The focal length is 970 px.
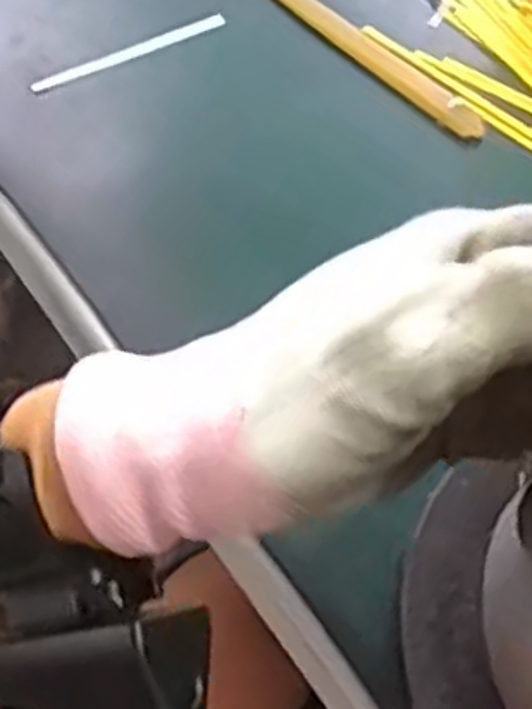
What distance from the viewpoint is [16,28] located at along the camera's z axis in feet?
1.640

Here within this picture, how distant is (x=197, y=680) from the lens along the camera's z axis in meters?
0.257

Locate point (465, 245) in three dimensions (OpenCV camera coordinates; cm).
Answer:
(4.2, -2.3, 20.6)

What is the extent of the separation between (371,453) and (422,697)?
6.97 inches

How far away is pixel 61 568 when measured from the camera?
25.1cm

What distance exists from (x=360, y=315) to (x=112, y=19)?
0.367 m

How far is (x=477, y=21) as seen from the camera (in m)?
0.518

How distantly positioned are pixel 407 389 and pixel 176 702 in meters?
0.111

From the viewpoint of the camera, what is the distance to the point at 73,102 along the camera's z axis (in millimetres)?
485

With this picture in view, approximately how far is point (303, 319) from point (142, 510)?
6.2 centimetres

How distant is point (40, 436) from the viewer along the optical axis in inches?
9.15

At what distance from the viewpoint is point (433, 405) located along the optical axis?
196mm

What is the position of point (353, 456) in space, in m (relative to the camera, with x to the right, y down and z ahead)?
(0.018, 0.021, 0.201)

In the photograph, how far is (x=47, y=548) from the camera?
0.798 feet

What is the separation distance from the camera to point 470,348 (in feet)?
0.617

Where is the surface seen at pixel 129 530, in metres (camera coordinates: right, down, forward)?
(-0.033, 0.042, 0.234)

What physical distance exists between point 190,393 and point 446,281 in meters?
0.063
